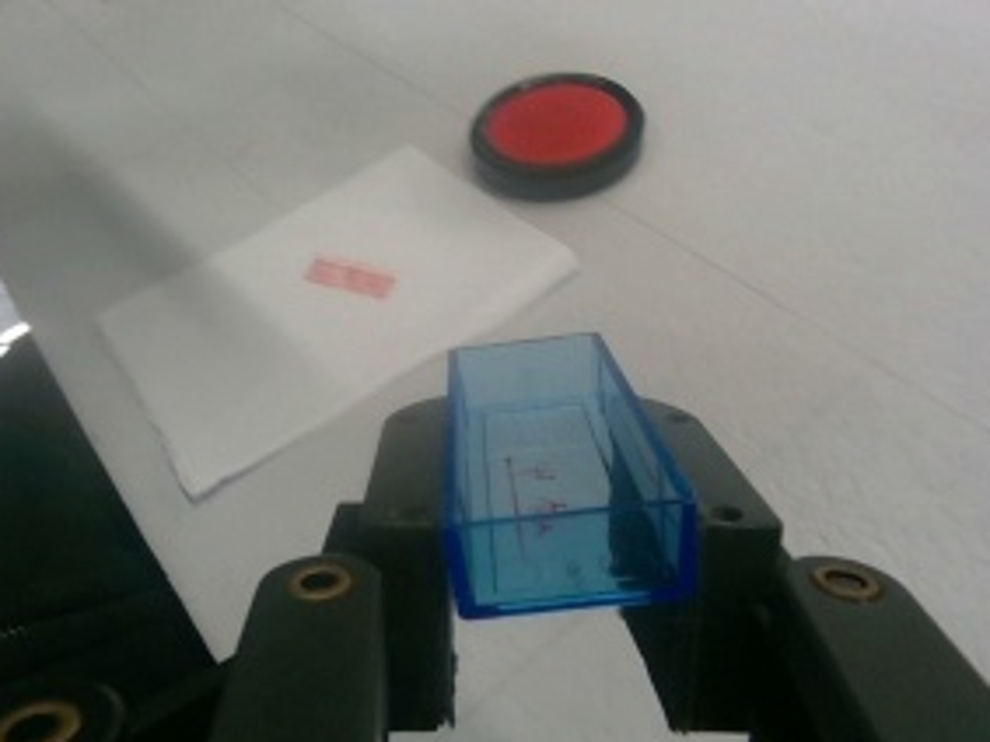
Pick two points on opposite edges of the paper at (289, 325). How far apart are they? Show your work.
Physical span ≈ 14.8 cm
Edges: (149, 406), (498, 206)
Span in pixels = √((498 − 149)² + (406 − 206)²) = 402 px
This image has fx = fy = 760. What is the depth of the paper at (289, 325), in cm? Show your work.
Distance = focal length × physical span / span in pixels = 760 × 14.8 / 402 = 28.0 cm
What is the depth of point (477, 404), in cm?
13.2
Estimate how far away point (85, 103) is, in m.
0.39
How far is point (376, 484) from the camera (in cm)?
8.7
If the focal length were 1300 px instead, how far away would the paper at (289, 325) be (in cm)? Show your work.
Distance = focal length × physical span / span in pixels = 1300 × 14.8 / 402 = 47.9 cm
